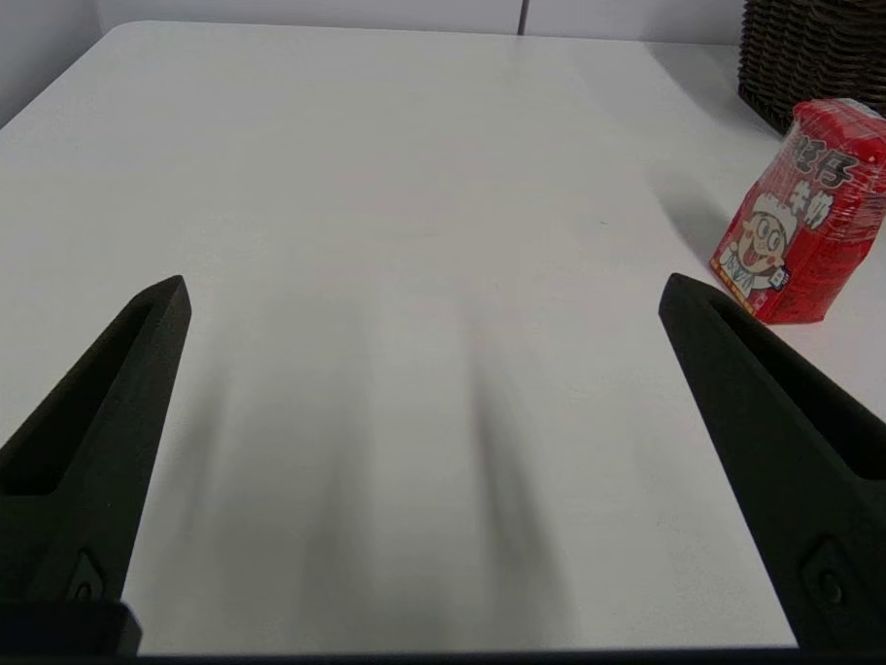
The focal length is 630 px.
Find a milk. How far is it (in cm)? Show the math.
Pixel: (815, 214)
Edge pixels: (758, 178), (870, 249)
Size in the image = √((870 − 758)² + (249 − 178)²) = 133 px
Actual size ≈ 5.3 cm
Depth = focal length × actual size ÷ size in the image = 630 × 5.3 ÷ 133 = 25.1 cm
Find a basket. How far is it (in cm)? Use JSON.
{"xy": [872, 43], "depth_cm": 35.6}
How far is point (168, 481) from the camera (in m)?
0.213
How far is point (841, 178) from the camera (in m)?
0.241
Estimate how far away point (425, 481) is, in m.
0.216
